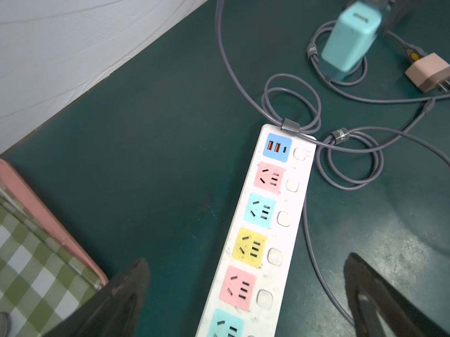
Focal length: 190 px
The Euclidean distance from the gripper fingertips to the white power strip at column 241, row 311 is 14.5 cm.
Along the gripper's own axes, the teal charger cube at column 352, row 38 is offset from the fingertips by 8.7 cm to the right, 10.2 cm up and 10.6 cm forward.
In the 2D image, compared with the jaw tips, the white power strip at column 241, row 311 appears lower.
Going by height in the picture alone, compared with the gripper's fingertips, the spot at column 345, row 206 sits higher.
